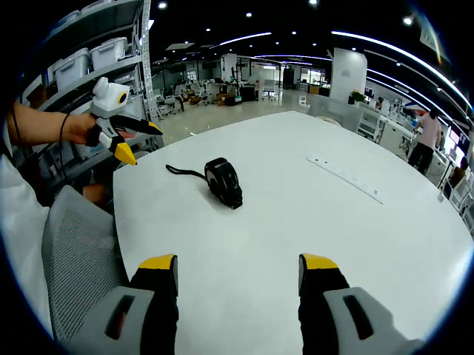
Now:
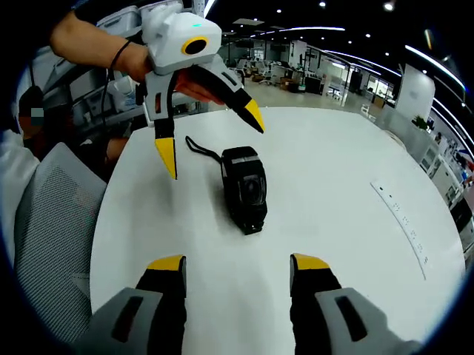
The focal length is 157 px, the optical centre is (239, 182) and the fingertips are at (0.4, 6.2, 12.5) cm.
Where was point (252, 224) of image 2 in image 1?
[235, 200]
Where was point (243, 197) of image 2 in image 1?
[227, 184]
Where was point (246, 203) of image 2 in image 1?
[229, 186]
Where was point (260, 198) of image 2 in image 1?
[235, 184]
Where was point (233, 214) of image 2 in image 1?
[223, 198]
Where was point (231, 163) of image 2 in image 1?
[214, 168]
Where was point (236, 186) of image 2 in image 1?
[221, 179]
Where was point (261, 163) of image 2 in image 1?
[230, 164]
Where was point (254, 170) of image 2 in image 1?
[228, 168]
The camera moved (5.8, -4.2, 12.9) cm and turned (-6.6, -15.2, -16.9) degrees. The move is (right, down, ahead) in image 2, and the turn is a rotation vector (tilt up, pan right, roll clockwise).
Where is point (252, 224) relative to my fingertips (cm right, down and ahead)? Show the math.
In image 1: (235, 200)
Lens distortion: small
Corrected for the turn = (235, 200) rotated by (6.6, 15.2, 16.9) degrees = (274, 186)
Parallax in y = 186 - 224 = -38 px
Pixels from centre = 186 - 182 = 4 px
Depth = (focal length × move down - pixels from centre × move ahead) / parallax = (157 × (-4.2) - 4 × 12.9) / (-38) = (-659.4 - 51.6) / (-38) = -711 / (-38) = 18.7 cm
Right of the camera ≈ 1.6 cm
Down from the camera ≈ 5.2 cm
Offset = (right, down, depth) - fingertips = (1.6, 5.2, 18.7) - (0.4, 6.2, 12.5) = (1.2, -1.0, 6.2) cm
Would the fingertips close on that exact spot? no
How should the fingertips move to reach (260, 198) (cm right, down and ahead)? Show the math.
In image 1: (235, 184)
Lens distortion: small
Corrected for the turn = (235, 184) rotated by (6.6, 15.2, 16.9) degrees = (279, 171)
Parallax in y = 171 - 198 = -27 px
Pixels from centre = 171 - 182 = -11 px
Depth = (focal length × move down - pixels from centre × move ahead) / parallax = (157 × (-4.2) - (-11) × 12.9) / (-27) = (-659.4 - (-141.9)) / (-27) = -517.5 / (-27) = 19.2 cm
Right of the camera = (x - centre x) × depth / focal length = (260 - 239) × 19.2 / 157 = 2.6 cm
Down from the camera = (y - centre y) × depth / focal length = (198 - 182) × 19.2 / 157 = 2.0 cm
Offset = (right, down, depth) - fingertips = (2.6, 2.0, 19.2) - (0.4, 6.2, 12.5) = (2.2, -4.2, 6.7) cm
Would the fingertips close on that exact spot? no
